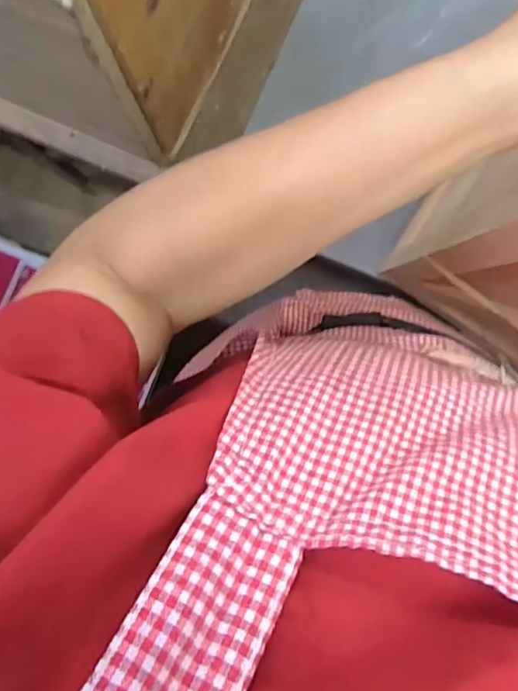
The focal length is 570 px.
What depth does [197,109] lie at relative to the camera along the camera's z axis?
2.252 ft

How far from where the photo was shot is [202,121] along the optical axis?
27.29 inches

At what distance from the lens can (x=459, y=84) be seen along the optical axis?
0.22 meters

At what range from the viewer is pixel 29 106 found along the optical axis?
0.64 meters

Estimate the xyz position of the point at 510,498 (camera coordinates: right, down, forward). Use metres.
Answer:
(0.086, 0.048, 0.210)

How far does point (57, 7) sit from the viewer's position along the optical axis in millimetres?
337

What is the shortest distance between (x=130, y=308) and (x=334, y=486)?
5.03 inches

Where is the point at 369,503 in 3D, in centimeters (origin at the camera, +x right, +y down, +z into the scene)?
(3.5, 4.6, 19.7)

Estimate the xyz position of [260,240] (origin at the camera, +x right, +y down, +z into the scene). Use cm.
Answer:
(0.1, -5.2, 26.4)

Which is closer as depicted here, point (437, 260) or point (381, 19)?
point (437, 260)

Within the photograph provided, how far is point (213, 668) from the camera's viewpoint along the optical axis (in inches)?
6.35

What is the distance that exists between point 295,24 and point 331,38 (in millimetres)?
51

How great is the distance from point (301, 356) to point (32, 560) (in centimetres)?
13.1

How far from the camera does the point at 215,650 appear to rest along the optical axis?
16.4 centimetres

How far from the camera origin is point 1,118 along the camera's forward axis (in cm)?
67.4

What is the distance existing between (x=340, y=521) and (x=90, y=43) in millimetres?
364

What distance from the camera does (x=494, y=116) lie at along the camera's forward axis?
226mm

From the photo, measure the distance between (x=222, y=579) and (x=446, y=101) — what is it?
19.2cm

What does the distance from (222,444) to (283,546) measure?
0.116 feet
